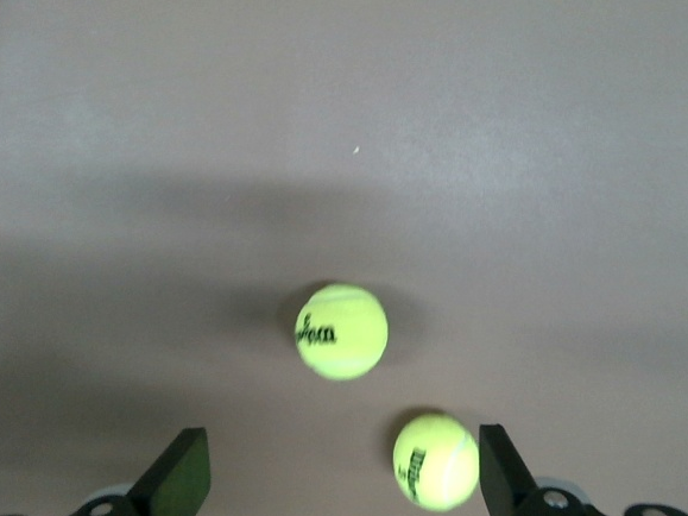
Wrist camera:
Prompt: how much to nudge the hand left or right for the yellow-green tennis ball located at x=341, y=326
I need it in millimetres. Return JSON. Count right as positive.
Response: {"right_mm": -10}

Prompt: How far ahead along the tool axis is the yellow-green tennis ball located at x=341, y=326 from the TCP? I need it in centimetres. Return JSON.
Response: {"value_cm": 15.1}

